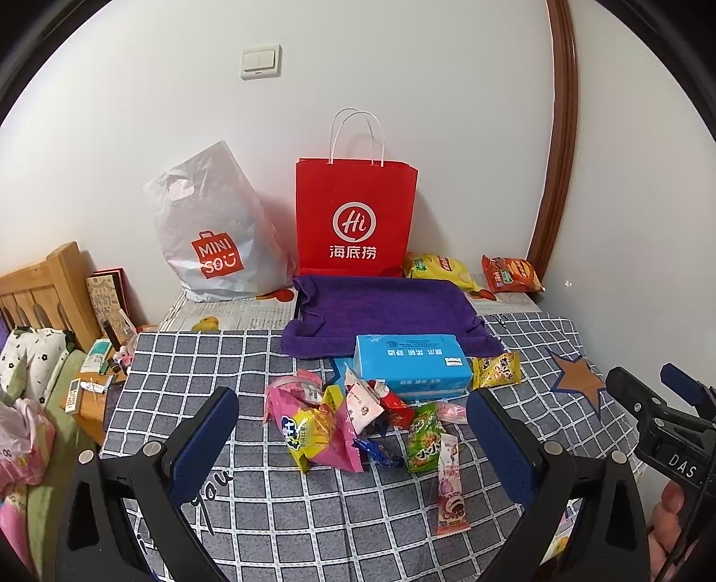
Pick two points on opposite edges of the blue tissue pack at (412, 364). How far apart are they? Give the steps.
True size ≈ 9.4 cm
Edge pixels: (412, 335), (413, 401)
Size in the image = √((413 − 412)² + (401 − 335)²) = 66 px
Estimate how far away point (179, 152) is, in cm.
44.6
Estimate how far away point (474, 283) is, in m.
0.62
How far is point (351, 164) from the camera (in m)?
0.45
